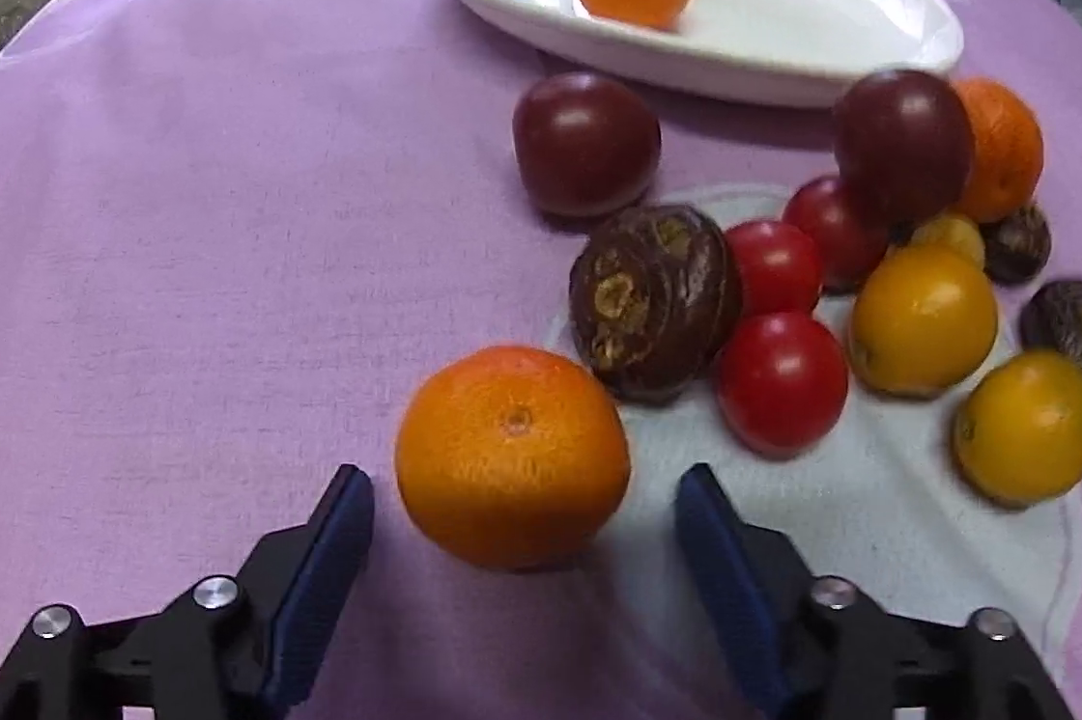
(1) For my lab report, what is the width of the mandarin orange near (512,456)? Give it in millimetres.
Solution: 42 mm
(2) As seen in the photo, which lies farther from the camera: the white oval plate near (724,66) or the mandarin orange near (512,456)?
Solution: the white oval plate
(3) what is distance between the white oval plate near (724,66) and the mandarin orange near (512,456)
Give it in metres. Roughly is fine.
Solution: 0.13 m
